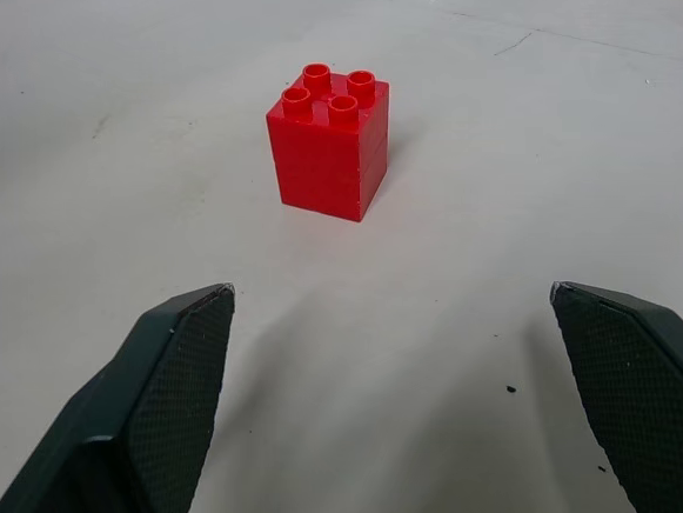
> Could you estimate how far the spot at pixel (654, 62) is from the camera?
[1] 31.5cm
[2] 21.2cm
2
> Nearer to camera: the spot at pixel (389, 265), or the spot at pixel (147, 361)?
[1] the spot at pixel (147, 361)
[2] the spot at pixel (389, 265)
1
> At what distance from the camera does the spot at pixel (456, 133) appear?
[1] 9.5cm
[2] 17.9cm
2
> please estimate depth for the spot at pixel (554, 210)
[1] 9.8cm
[2] 14.9cm
2
> Assess if the spot at pixel (376, 260) is at a larger distance from the camera than the spot at pixel (620, 367).
[1] Yes
[2] No
1
